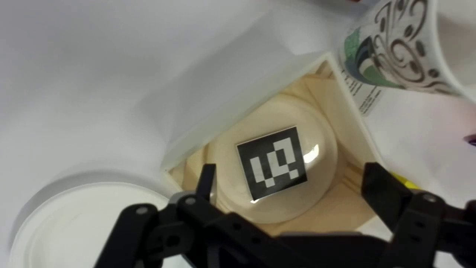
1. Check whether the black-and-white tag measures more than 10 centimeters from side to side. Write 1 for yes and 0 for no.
0
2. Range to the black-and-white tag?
approx. 25.0 centimeters
